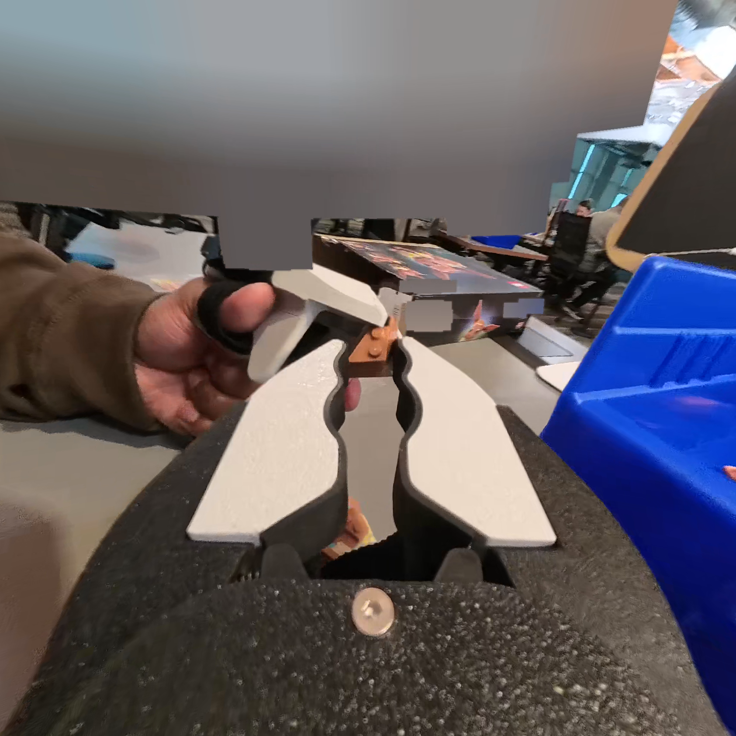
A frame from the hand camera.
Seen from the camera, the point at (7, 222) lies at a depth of 43.2 cm.
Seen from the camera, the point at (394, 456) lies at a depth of 27.2 cm.
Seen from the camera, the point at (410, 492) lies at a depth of 7.1 cm.
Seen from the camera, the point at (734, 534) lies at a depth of 8.9 cm.
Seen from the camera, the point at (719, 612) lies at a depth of 9.2 cm.
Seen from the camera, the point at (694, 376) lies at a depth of 16.6 cm.
